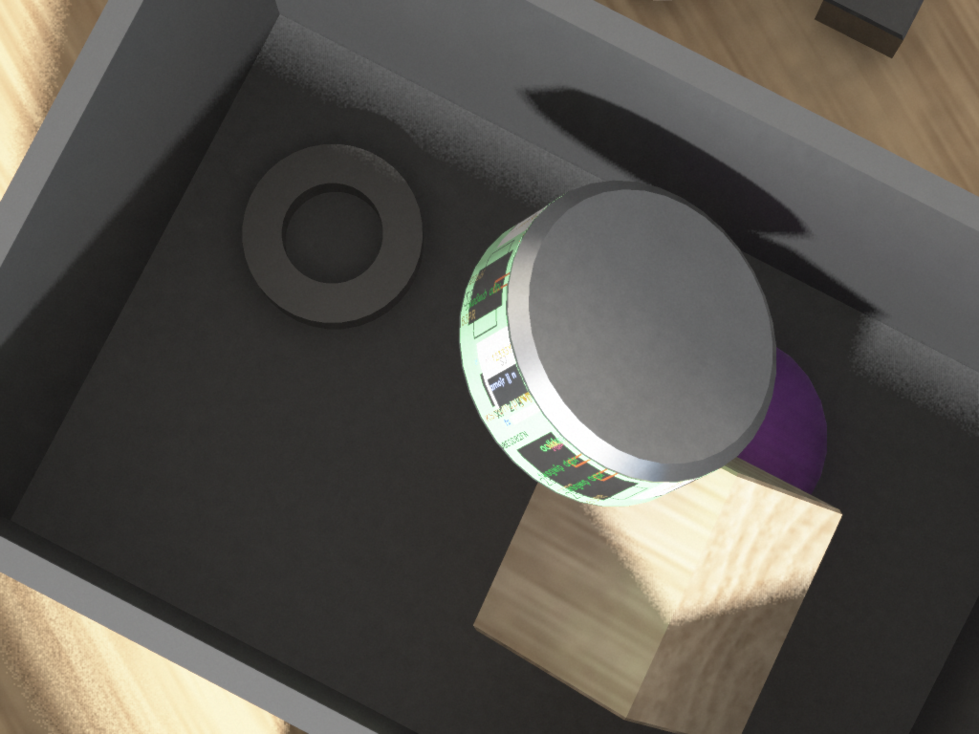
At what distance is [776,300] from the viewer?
108.1cm

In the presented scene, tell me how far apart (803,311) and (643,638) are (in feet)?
0.591

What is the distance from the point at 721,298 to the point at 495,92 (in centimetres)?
13.9

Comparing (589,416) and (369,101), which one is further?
(369,101)

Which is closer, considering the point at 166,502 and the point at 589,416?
the point at 589,416

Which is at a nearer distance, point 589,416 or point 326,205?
point 589,416

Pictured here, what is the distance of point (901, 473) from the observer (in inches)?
42.35

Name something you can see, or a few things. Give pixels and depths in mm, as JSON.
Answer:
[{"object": "block", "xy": [663, 594], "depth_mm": 937}]

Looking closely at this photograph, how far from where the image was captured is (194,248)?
42.65 inches

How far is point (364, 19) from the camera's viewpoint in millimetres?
1020

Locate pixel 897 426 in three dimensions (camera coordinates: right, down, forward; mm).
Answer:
(130, 19, 1077)

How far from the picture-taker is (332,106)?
1.087m

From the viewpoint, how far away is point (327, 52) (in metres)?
1.089

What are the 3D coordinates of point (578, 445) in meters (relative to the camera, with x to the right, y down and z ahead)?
(0.023, 0.021, 0.888)

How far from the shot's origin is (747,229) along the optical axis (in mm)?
1039

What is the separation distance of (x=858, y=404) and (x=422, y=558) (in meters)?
0.147

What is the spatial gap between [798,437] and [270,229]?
0.180 metres

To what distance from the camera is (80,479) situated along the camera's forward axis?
1076 mm
